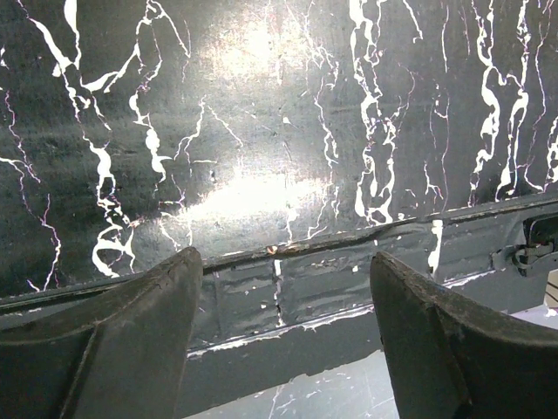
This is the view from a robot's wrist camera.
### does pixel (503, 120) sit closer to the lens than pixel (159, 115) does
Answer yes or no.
No.

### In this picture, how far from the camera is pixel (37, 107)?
About 22.9cm.

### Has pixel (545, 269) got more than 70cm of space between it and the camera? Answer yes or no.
No.

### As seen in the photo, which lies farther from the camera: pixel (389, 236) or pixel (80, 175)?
Pixel (389, 236).

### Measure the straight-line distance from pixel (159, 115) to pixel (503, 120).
About 32.4cm.

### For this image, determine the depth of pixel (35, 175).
About 23.6cm.

